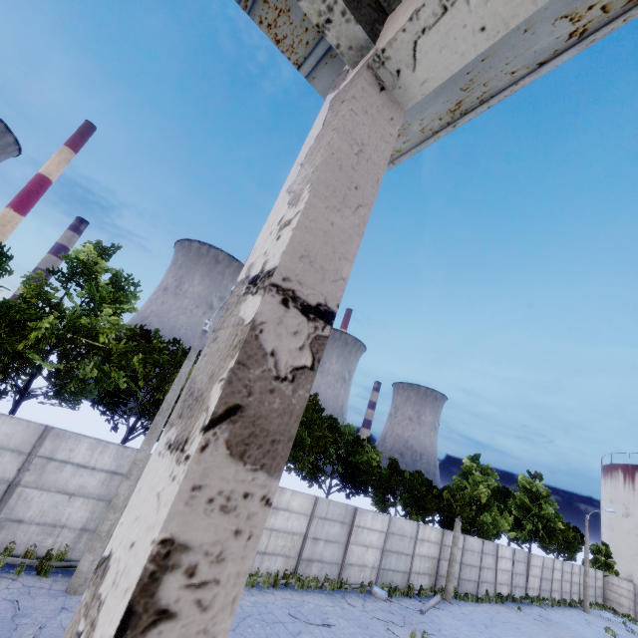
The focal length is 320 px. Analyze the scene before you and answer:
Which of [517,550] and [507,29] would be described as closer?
[507,29]

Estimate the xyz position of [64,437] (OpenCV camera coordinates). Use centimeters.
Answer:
(-867, 402, 1086)

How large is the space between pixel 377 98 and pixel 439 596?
26.5 m

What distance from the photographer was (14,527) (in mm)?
9922

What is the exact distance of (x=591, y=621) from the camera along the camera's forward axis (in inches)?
1152

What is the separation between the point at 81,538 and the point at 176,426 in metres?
14.2

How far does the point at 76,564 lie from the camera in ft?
34.2

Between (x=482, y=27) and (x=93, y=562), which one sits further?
(x=93, y=562)

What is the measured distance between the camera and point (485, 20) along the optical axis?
1271 millimetres

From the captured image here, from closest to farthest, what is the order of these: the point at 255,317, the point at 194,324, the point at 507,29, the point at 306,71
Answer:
1. the point at 255,317
2. the point at 507,29
3. the point at 306,71
4. the point at 194,324

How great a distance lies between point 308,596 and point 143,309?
79.0 metres

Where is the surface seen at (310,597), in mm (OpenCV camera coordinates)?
(-378, 12419, 14219)

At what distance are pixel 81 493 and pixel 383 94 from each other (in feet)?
47.7

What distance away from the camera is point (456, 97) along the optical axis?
1.91 metres

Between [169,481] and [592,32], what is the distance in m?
2.54

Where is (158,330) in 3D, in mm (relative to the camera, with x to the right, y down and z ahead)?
(-9975, 710, 19766)

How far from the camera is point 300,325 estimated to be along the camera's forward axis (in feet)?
3.71

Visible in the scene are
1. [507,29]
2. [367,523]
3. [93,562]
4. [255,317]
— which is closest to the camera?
[255,317]

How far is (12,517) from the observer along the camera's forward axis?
9.92 metres

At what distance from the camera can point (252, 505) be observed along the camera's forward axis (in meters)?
0.96

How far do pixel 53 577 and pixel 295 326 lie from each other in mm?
13935

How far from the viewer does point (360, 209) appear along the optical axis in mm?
1383

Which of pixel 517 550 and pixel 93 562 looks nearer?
pixel 93 562
